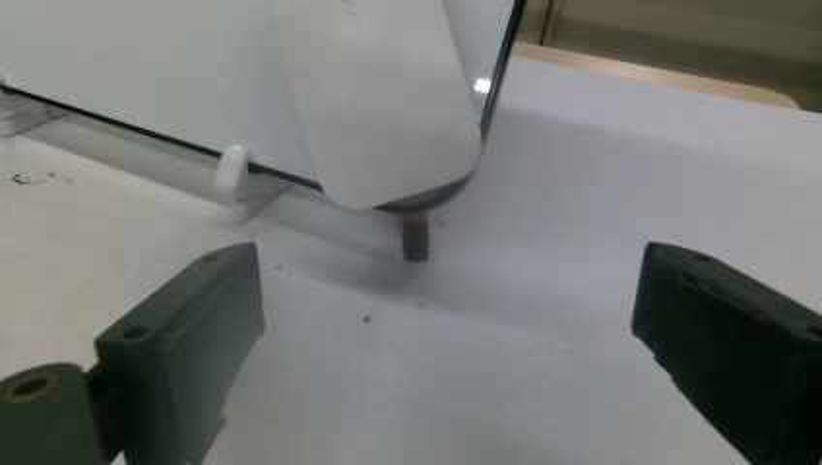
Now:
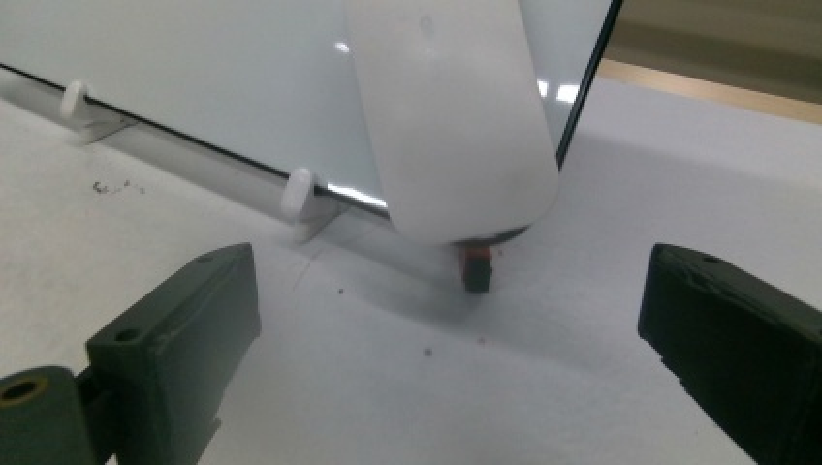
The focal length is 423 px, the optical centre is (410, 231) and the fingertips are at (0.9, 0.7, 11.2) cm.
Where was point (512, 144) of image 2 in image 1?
[434, 106]
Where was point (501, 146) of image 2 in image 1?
[423, 108]
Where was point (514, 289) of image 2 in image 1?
[454, 256]
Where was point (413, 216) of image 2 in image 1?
[343, 180]
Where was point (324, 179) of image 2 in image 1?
[258, 156]
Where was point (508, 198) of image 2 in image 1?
[433, 157]
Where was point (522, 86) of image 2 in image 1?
[444, 57]
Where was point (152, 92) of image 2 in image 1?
[75, 77]
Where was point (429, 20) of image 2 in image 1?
[353, 6]
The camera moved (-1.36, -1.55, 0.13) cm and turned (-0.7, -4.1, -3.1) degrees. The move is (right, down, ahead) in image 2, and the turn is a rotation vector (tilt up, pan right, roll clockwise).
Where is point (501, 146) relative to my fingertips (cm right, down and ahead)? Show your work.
Match in image 1: (423, 108)
Lens distortion: small
Without the rotation = (423, 108) rotated by (0.7, 4.1, 3.1) degrees = (460, 103)
Shift in y = 103 - 146 = -43 px
Pixels from centre = 103 - 231 = -128 px
Depth = (focal length × move down - pixels from centre × move ahead) / shift = (423 × (-1.55) - (-128) × 0.13) / (-43) = (-655.65 - (-16.64)) / (-43) = -639.01 / (-43) = 14.9 cm
Right of the camera = (x - centre x) × depth / focal length = (501 - 410) × 14.9 / 423 = 3.2 cm
Down from the camera = (y - centre y) × depth / focal length = (146 - 231) × 14.9 / 423 = -3.0 cm
From the fingertips = (right, down, depth) - fingertips = (3.2, -3.0, 14.9) - (0.9, 0.7, 11.2) = (2.3, -3.7, 3.7) cm
Is that point where the fingertips would close? no
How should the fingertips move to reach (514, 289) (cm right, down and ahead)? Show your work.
Match in image 1: (454, 256)
Lens distortion: small
Without the rotation = (454, 256) rotated by (0.7, 4.1, 3.1) degrees = (484, 254)
Shift in y = 254 - 289 = -35 px
Pixels from centre = 254 - 231 = 23 px
Depth = (focal length × move down - pixels from centre × move ahead) / shift = (423 × (-1.55) - 23 × 0.13) / (-35) = (-655.65 - 2.99) / (-35) = -658.64 / (-35) = 18.8 cm
Right of the camera = (x - centre x) × depth / focal length = (514 - 410) × 18.8 / 423 = 4.6 cm
Down from the camera = (y - centre y) × depth / focal length = (289 - 231) × 18.8 / 423 = 2.6 cm
From the fingertips = (right, down, depth) - fingertips = (4.6, 2.6, 18.8) - (0.9, 0.7, 11.2) = (3.7, 1.9, 7.6) cm
Is that point where the fingertips would close? no
